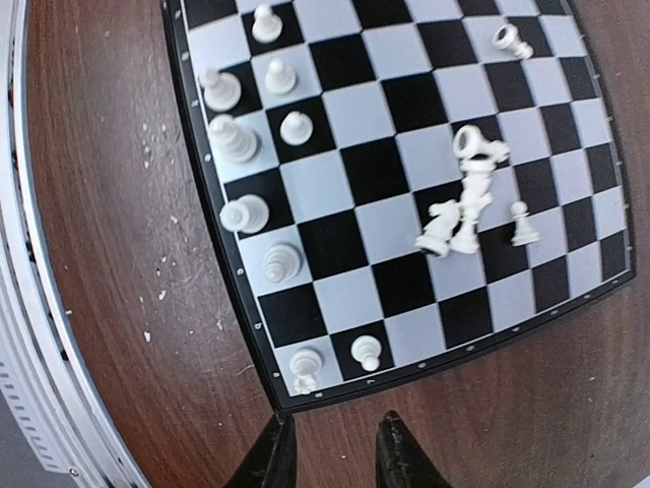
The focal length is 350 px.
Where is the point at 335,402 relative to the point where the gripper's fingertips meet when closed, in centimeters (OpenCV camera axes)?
(0.2, 4.1, 9.9)

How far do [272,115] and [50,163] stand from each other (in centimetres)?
16.8

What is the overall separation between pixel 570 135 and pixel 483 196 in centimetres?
8.5

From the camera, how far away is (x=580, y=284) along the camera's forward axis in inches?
7.47

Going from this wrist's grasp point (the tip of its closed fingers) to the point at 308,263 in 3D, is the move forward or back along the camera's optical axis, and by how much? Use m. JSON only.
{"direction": "forward", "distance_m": 0.089}

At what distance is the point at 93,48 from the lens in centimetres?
17.6

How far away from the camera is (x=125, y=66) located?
0.587ft

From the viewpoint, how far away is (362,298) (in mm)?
184

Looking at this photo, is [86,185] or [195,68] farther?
[86,185]

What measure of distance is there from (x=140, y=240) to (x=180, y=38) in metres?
0.125

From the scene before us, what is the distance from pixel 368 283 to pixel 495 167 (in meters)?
0.092

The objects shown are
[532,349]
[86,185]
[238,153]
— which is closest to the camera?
[238,153]

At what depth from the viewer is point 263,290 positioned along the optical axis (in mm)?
182

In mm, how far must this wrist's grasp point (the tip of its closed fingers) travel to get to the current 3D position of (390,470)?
26

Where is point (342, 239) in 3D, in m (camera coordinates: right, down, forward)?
(0.006, -0.001, 0.180)

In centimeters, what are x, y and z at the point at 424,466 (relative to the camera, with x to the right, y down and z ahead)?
(2.0, 4.8, 6.1)

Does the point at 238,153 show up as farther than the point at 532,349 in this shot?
No

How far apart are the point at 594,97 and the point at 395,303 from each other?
19.9 centimetres

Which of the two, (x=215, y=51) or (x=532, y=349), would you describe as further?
(x=532, y=349)

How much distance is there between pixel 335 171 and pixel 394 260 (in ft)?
0.185

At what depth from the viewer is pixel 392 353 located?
0.620ft

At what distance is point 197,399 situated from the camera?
8.09 inches

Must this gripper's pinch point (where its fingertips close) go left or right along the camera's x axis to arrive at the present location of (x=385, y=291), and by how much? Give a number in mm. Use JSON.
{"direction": "right", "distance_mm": 28}

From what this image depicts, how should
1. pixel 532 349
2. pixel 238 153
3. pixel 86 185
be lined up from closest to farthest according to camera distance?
pixel 238 153 < pixel 86 185 < pixel 532 349

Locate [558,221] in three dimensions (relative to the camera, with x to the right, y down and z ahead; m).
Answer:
(0.143, -0.013, 0.184)

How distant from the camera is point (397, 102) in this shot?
0.173 m

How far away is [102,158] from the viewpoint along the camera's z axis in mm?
185
